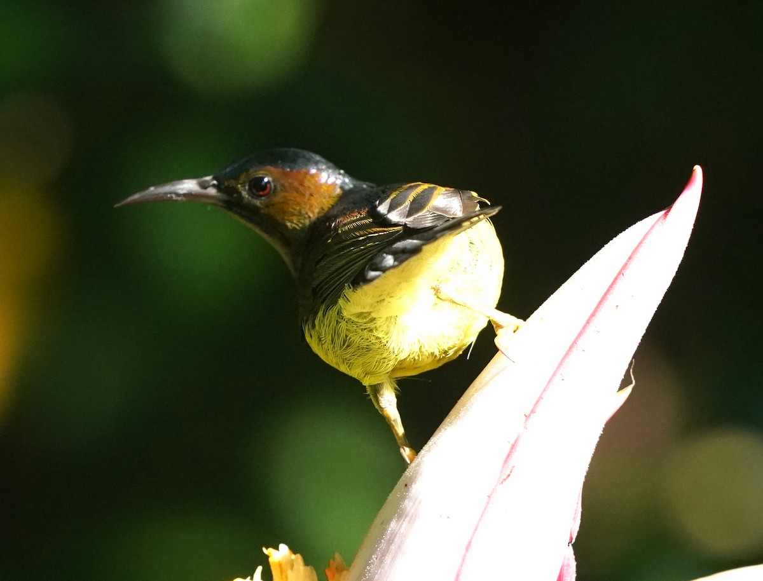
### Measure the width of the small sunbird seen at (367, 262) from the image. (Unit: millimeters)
From the image, the width of the small sunbird seen at (367, 262) is estimated at 35 mm.

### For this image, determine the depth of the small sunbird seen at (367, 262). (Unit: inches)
The small sunbird seen at (367, 262) has a depth from the camera of 9.1 in.

